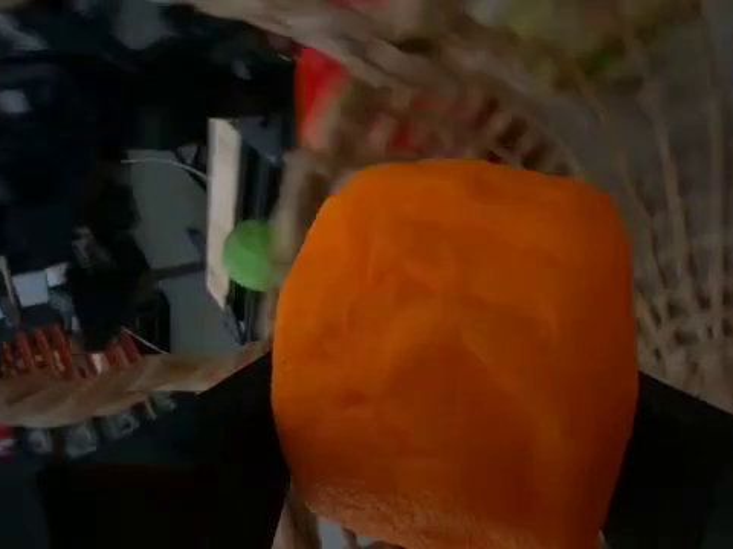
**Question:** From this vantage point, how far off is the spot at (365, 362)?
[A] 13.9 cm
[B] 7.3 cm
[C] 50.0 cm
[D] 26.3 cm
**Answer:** [B] 7.3 cm

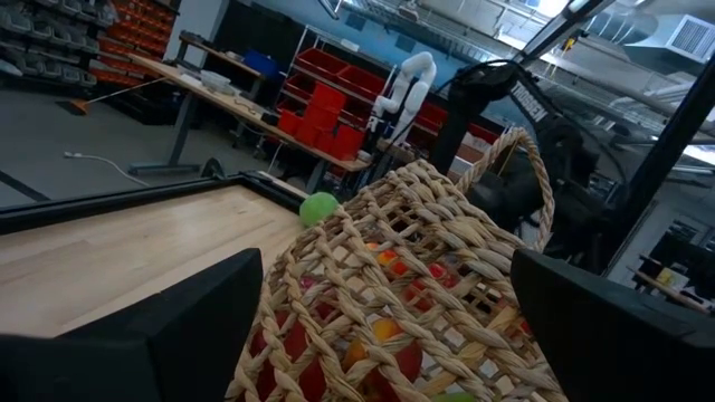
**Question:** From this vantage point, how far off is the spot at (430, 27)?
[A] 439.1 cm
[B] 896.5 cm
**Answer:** [A] 439.1 cm

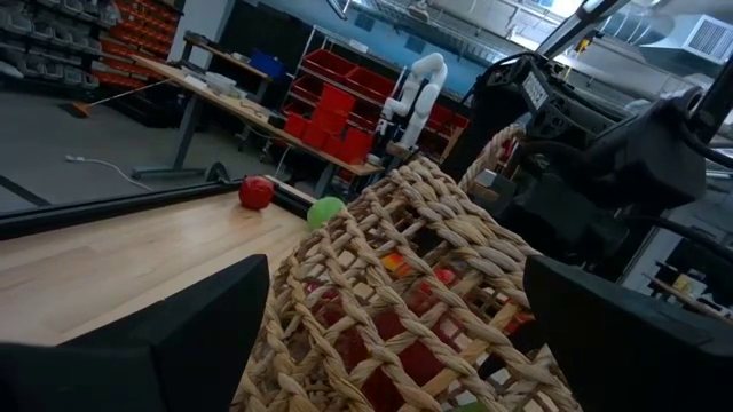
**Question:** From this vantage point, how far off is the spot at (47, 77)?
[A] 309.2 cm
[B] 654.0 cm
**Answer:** [A] 309.2 cm

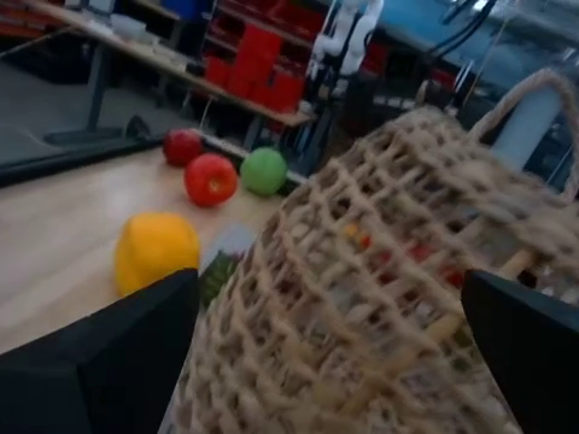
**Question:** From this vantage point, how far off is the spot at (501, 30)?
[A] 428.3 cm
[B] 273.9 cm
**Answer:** [A] 428.3 cm

